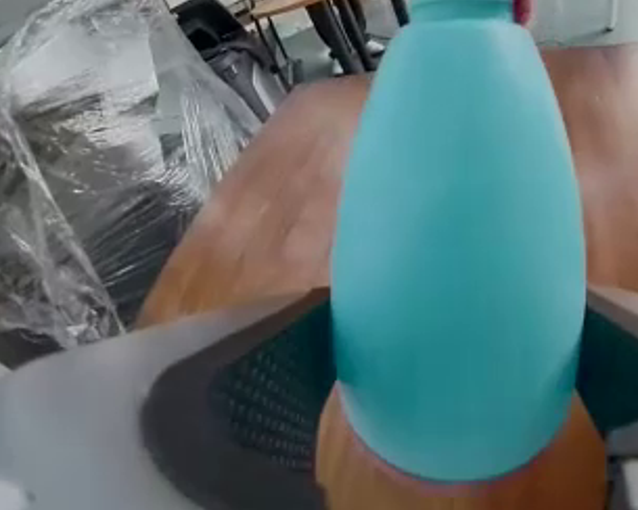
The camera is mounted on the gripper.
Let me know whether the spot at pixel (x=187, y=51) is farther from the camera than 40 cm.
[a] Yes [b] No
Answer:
a
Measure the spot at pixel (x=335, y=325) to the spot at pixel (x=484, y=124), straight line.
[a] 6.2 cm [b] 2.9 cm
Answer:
a
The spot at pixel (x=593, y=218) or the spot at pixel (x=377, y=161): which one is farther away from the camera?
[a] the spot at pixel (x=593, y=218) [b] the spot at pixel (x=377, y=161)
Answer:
a
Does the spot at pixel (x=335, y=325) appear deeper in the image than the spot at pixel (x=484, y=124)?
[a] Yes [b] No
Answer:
a
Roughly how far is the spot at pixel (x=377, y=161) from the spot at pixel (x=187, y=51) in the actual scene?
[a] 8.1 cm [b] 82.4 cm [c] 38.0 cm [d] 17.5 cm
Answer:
b
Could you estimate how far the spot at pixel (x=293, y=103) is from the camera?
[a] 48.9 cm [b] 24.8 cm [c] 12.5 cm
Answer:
a
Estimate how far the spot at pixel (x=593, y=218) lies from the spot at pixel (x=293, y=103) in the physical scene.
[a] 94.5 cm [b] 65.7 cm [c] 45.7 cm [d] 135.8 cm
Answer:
c
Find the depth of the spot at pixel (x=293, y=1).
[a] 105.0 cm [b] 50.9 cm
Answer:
a
